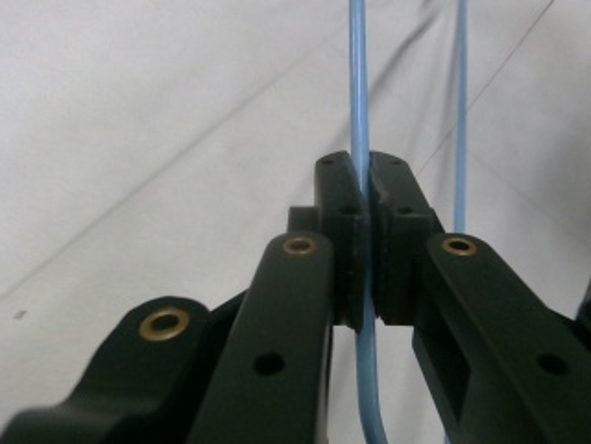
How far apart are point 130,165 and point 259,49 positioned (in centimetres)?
9.8

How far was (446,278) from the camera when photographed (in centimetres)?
6.9

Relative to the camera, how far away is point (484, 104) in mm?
241

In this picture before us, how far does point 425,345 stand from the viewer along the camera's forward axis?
82 millimetres

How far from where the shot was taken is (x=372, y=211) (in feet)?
0.333

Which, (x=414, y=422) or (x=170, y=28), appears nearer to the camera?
(x=414, y=422)

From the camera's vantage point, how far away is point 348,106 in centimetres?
22.0

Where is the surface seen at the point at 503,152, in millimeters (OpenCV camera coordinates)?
(123, -41, 228)

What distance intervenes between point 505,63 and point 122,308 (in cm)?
27.0

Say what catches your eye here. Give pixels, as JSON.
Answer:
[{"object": "blue wire", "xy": [359, 111]}]

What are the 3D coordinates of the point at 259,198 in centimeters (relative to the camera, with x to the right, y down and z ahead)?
(-1.6, -1.1, 18.8)

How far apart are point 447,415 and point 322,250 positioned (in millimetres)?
38

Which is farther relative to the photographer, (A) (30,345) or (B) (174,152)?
(B) (174,152)

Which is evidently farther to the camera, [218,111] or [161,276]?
[218,111]

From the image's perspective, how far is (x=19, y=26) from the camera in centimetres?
20.2

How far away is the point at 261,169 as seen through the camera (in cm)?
19.4

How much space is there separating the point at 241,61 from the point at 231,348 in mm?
193

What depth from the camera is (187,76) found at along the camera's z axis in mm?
208
